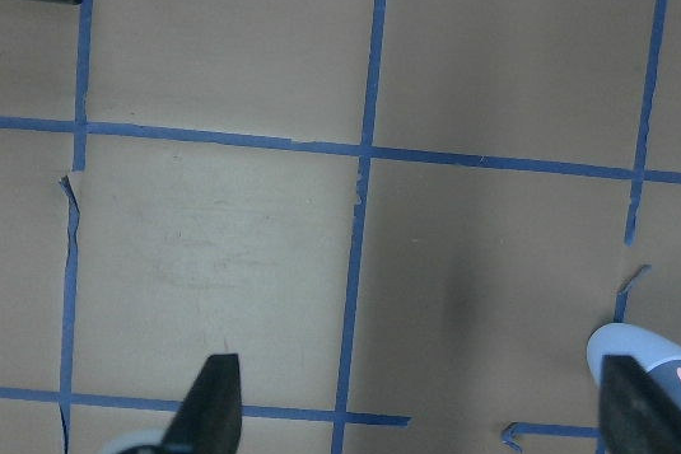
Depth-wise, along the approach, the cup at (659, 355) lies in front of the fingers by 263 mm.
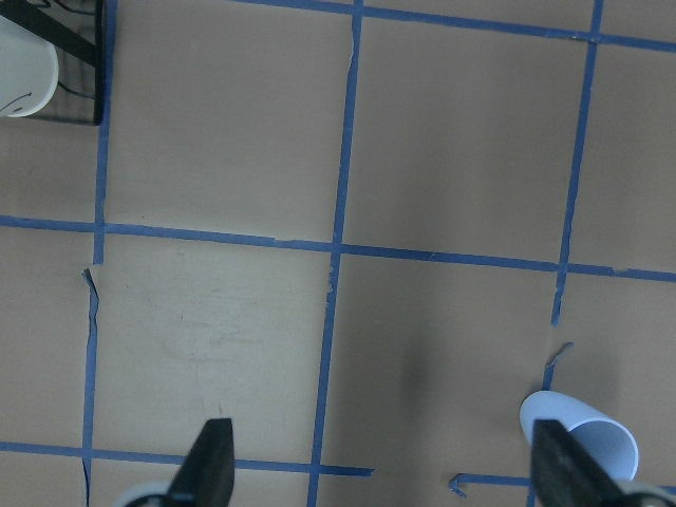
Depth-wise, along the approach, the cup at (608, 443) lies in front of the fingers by 287 mm.
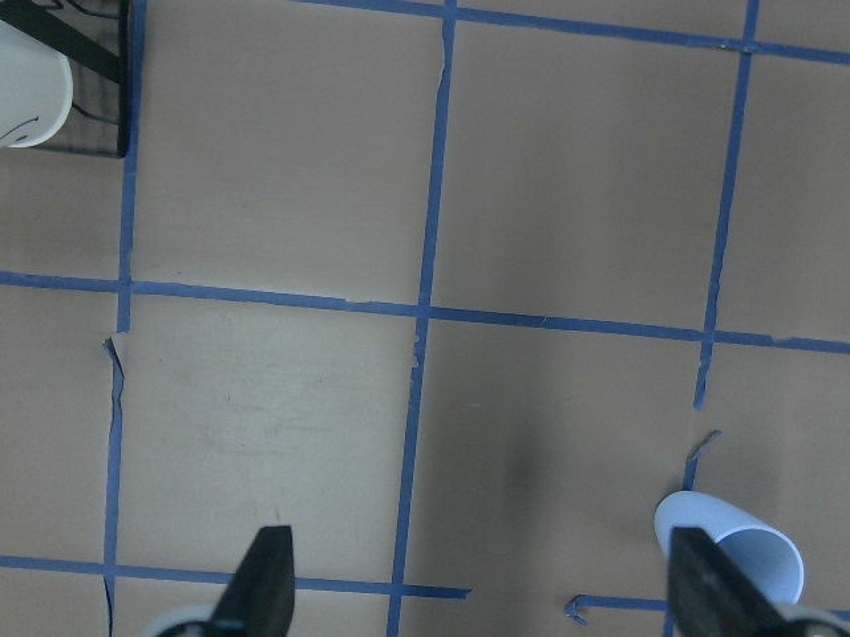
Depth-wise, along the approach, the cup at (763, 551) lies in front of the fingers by 291 mm.
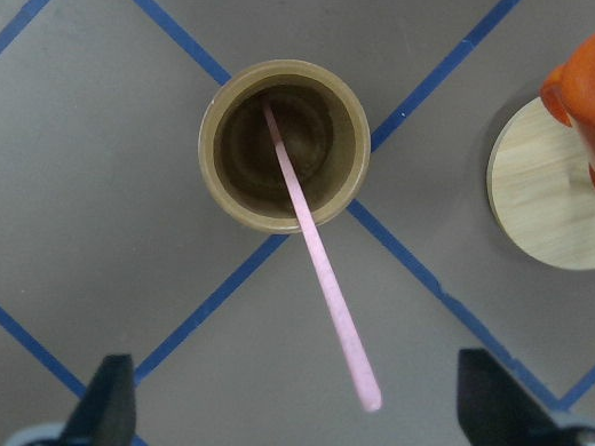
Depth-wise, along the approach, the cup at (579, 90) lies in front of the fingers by 81 mm.
